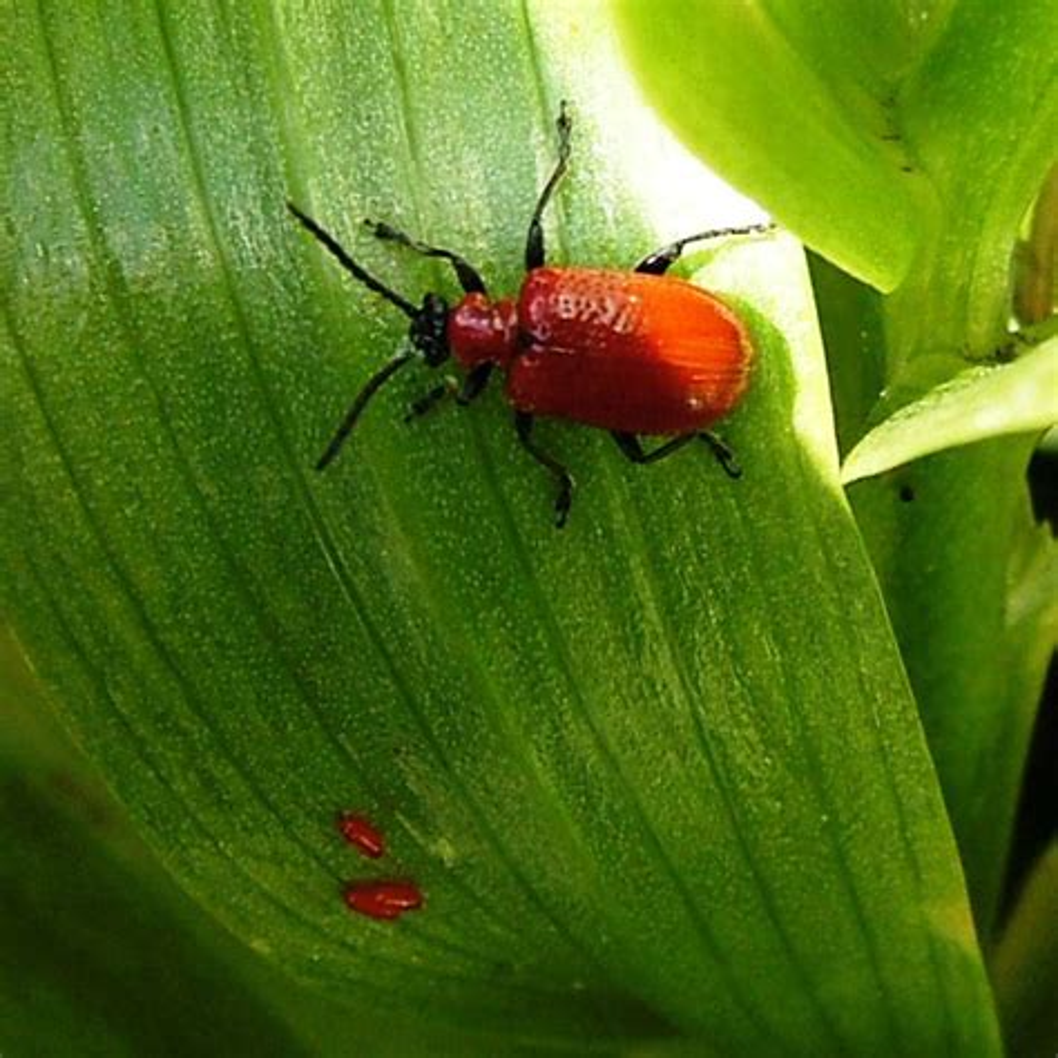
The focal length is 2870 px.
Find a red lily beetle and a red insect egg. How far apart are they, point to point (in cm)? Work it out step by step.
Red lily beetle: pixel (574, 344), depth ≈ 6.5 cm
Red insect egg: pixel (382, 898), depth ≈ 6.3 cm
Offset across the image ≈ 1.3 cm
Depth offset = 6.5 - 6.3 = 0.2 cm
Distance = √(offset across the image² + depth offset²) = √(1.3² + 0.2²) = 1.3 cm
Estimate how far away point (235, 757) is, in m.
0.061
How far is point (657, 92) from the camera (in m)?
0.053
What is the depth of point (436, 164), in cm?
5.9
